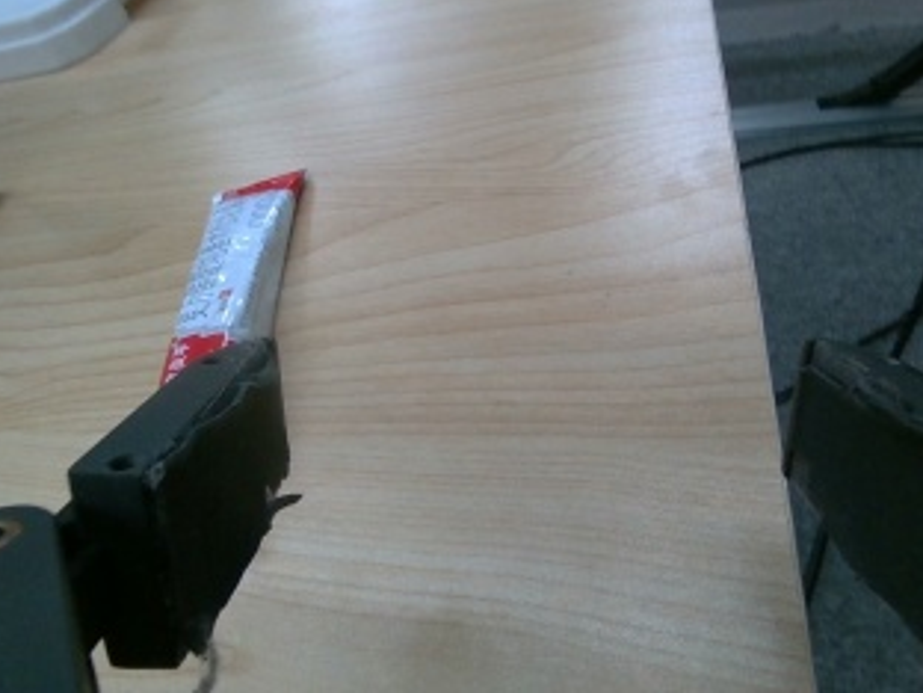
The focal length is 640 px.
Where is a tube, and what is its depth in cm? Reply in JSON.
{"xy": [235, 276], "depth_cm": 17.4}
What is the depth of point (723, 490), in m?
0.124
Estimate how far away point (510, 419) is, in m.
0.144
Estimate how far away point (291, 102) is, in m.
0.272
